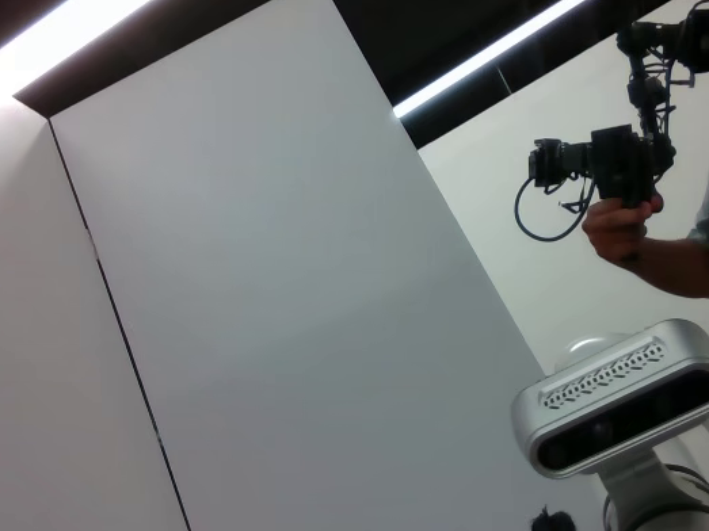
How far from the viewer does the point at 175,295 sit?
0.979m

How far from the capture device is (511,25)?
14.360 feet

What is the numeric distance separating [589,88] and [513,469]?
2.541 m

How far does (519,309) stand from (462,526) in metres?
2.141

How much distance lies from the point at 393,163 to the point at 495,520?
0.401 metres

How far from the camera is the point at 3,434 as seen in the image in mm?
731

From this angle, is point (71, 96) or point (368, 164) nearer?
point (368, 164)

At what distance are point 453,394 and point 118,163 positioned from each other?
0.513 metres

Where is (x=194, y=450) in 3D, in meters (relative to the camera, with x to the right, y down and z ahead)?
(-0.179, 0.207, 0.926)

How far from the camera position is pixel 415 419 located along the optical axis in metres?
0.866

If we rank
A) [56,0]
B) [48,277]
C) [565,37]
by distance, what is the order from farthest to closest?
[565,37] → [56,0] → [48,277]

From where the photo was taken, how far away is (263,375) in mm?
925

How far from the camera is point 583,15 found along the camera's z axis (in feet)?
14.431

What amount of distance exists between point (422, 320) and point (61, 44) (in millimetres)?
2673

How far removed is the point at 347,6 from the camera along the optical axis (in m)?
3.884

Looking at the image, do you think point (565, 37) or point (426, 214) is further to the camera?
point (565, 37)

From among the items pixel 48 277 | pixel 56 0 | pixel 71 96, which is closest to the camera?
pixel 48 277

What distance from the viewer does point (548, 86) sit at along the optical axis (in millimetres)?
3186

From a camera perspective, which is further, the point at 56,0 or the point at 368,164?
the point at 56,0

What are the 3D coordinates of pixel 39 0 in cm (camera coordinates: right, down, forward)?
(-123.3, -104.1, 327.3)

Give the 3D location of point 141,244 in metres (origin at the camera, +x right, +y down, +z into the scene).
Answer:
(-0.259, -0.026, 1.008)

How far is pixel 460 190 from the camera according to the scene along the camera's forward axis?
319.4 cm

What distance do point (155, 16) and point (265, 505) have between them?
10.252ft
